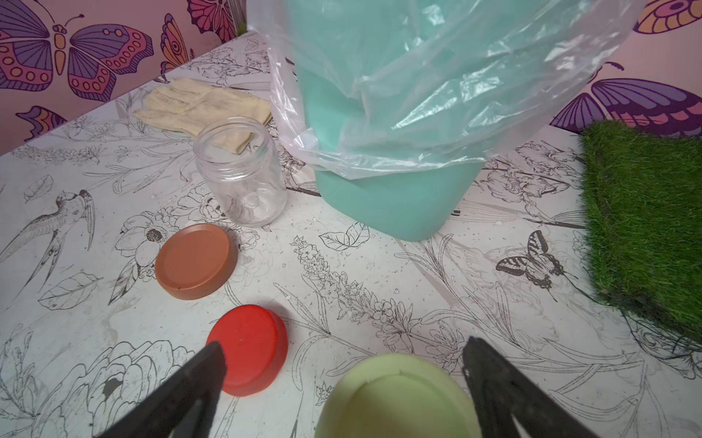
Input: If you edit the photo so the pale green lid at (395,398) and the brown lid at (196,261) trade places, would the pale green lid at (395,398) then be on the right or left of the brown lid at (196,261)?
Output: left
Input: Nudge the red lid at (249,348) a little leftward in the picture: are the pale green lid at (395,398) and the red lid at (249,348) then closer together or further apart?
Output: further apart
Input: Towing the brown lid at (196,261) and the pale green lid at (395,398) away from the lens together, is the pale green lid at (395,398) the trailing one?
Output: yes
Input: As the wrist camera sees it, which direction, right or left, takes the gripper away from contact with the brown lid at (196,261)?
Output: right
